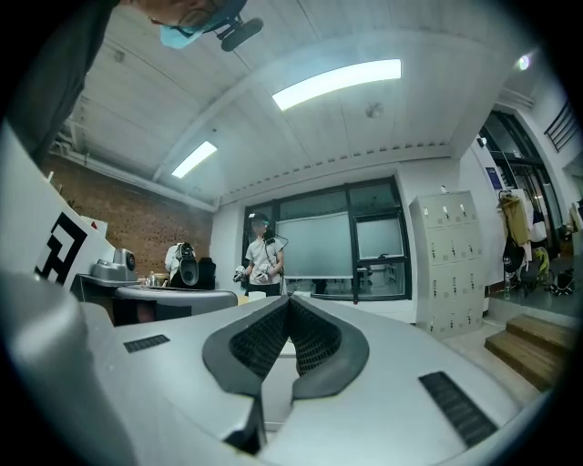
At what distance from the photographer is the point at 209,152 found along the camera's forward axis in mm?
1589

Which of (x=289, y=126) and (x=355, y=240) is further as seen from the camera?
(x=355, y=240)

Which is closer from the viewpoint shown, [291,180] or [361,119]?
[361,119]

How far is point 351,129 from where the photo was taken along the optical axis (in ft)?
5.371

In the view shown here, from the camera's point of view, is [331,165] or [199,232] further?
[199,232]

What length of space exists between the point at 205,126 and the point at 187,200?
84.17 inches

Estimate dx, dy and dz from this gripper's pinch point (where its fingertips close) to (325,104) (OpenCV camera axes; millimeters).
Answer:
(419, -1581, 1191)

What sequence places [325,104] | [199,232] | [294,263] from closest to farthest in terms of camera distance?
[325,104]
[294,263]
[199,232]

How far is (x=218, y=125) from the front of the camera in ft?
4.972

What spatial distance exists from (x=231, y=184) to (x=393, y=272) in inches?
151.52

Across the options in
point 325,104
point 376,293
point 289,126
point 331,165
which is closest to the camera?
point 325,104

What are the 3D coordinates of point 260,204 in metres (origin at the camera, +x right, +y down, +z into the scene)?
(-0.826, -0.674, 3.518)

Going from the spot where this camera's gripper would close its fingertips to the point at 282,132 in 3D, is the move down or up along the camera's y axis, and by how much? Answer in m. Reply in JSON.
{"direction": "up", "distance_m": 1.474}

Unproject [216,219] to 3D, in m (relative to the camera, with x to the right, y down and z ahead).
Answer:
(-2.211, -0.300, 3.746)

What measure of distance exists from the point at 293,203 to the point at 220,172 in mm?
1742

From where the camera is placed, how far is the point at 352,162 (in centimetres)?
221.8

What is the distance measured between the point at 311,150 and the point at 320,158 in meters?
0.268

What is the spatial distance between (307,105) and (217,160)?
1855 millimetres

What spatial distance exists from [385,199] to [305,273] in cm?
208.0

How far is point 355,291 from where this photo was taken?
83.07 inches

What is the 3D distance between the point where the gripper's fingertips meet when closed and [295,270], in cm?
275.8

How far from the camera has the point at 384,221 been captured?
2.164 m

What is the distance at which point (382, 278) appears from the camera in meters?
2.034

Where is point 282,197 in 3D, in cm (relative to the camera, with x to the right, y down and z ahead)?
(-21.2, -77.6, 326.6)

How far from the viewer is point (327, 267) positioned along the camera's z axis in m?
2.480

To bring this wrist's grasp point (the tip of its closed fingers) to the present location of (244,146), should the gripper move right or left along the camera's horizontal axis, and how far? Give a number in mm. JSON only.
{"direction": "left", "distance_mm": 761}

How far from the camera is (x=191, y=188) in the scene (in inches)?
121.85
